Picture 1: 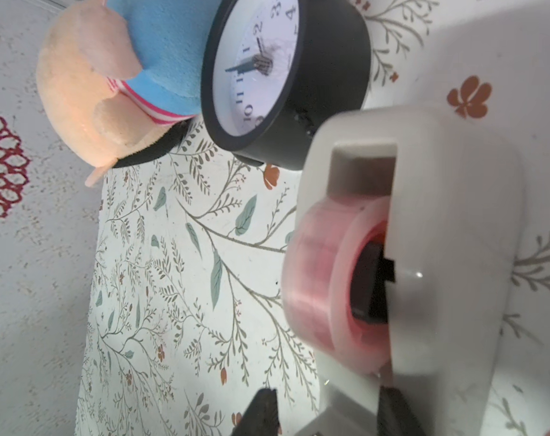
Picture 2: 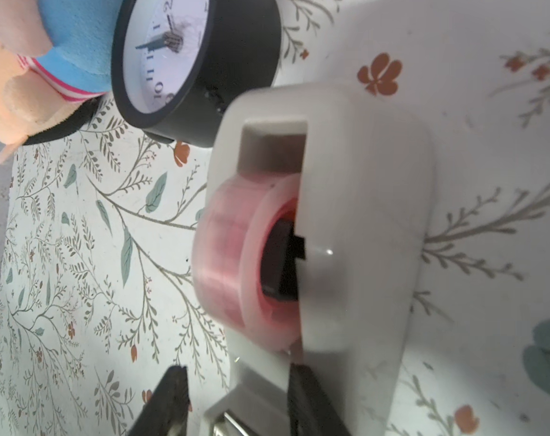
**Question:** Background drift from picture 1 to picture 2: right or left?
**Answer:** left

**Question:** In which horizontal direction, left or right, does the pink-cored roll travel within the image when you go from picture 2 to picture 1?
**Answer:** right

